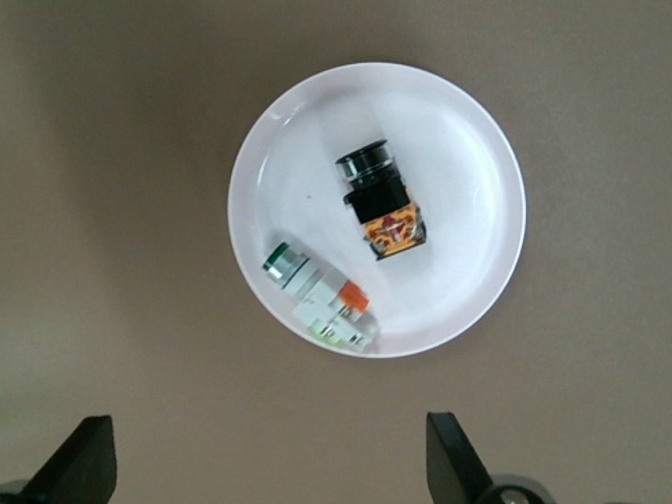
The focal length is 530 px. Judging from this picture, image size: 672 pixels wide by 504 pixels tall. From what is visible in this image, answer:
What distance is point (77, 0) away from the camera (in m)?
0.354

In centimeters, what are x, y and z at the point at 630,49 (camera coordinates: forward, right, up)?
(30.0, 16.5, 11.4)

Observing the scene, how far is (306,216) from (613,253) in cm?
18.8

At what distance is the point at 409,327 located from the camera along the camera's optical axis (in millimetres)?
350

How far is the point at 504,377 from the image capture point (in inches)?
13.83

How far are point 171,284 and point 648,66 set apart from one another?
0.333m

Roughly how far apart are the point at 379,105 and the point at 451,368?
0.177m

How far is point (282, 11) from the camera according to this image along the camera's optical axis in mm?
330

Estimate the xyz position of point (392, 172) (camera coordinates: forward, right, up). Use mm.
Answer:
(314, 33, 47)

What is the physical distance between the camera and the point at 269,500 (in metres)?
0.405

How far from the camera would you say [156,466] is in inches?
16.50

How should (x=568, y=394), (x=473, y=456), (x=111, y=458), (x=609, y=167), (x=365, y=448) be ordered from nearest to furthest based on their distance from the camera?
(x=473, y=456)
(x=111, y=458)
(x=609, y=167)
(x=568, y=394)
(x=365, y=448)

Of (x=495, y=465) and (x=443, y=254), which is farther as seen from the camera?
(x=495, y=465)

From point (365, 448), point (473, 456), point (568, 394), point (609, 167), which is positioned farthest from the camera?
point (365, 448)

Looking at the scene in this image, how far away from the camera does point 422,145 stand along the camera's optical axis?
325 millimetres

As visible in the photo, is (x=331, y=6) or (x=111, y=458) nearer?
(x=111, y=458)

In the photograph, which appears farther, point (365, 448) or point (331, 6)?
point (365, 448)

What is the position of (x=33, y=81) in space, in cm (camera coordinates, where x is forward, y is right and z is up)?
(37.3, -22.5, 12.7)

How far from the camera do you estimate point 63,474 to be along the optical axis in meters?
0.117

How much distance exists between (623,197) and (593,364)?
0.104 m

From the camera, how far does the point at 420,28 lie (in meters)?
0.318

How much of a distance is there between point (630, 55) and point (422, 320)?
19.5 centimetres

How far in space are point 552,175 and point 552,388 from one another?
0.444ft
